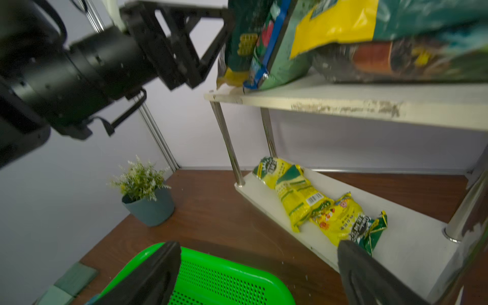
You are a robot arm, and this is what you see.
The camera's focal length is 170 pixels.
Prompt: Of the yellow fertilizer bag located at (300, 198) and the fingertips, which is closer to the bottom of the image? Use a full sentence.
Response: The fingertips are closer to the bottom edge than the yellow fertilizer bag located at (300, 198).

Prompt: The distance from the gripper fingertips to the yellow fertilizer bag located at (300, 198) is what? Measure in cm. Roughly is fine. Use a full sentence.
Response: The gap between the jaw tips and the yellow fertilizer bag located at (300, 198) is about 34 cm.

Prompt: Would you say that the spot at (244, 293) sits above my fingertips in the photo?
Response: No.

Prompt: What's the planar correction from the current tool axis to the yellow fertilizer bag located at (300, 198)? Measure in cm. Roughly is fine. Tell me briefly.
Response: It's 12 cm to the right and 18 cm down.

